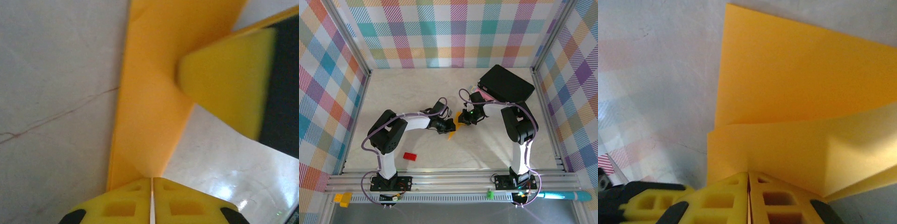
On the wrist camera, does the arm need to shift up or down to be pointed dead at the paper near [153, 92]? up
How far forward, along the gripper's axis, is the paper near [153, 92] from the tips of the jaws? 12 mm
